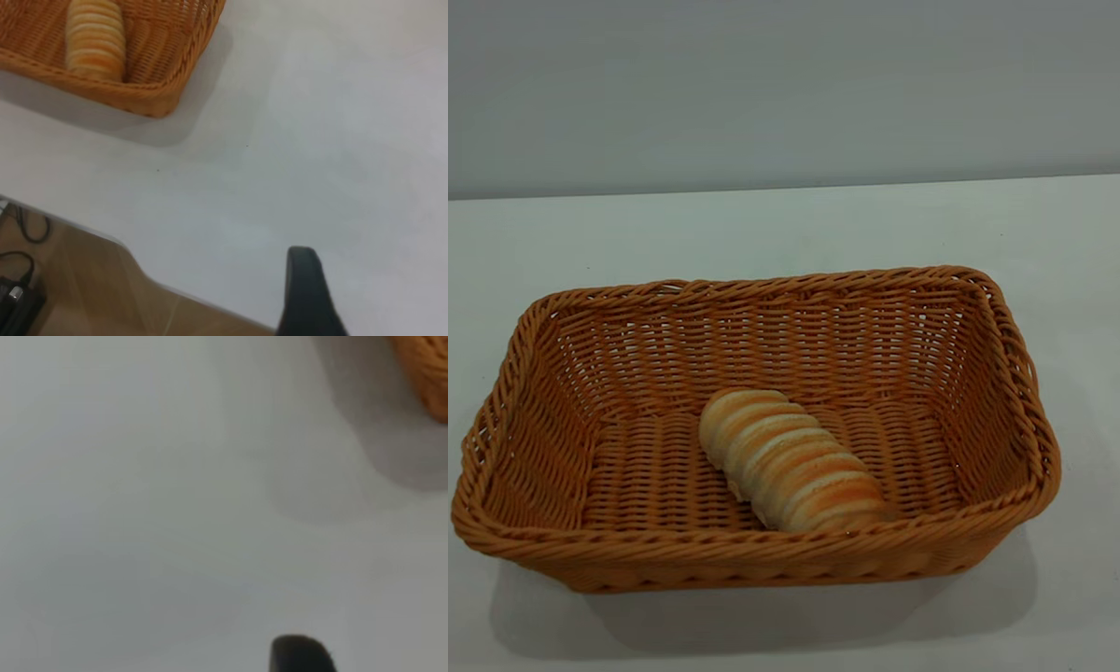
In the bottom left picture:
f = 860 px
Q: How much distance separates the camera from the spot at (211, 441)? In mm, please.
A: 486 mm
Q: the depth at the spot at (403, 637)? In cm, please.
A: 43.5 cm
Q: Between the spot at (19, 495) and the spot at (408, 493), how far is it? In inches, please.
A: 8.3 in
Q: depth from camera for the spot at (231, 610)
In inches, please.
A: 17.3 in
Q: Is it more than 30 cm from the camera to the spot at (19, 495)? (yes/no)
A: yes
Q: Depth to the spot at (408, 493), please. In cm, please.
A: 47.3 cm
